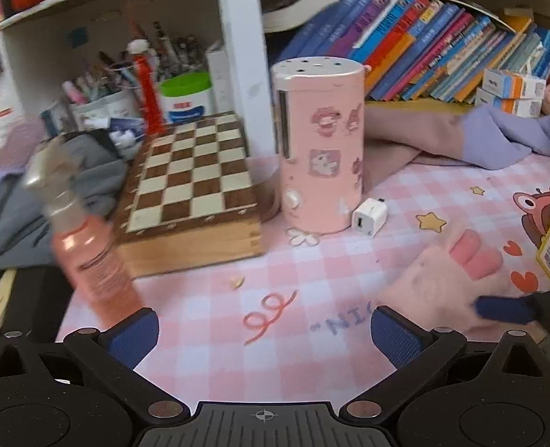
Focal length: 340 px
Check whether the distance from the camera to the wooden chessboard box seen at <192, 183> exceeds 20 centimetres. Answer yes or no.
Yes
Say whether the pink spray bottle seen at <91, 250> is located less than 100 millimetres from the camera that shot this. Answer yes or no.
No
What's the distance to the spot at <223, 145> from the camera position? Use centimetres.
41.0 centimetres
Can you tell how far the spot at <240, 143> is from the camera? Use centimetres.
41.1 centimetres
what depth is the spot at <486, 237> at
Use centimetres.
31.8 centimetres
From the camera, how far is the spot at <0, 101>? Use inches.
18.4 inches
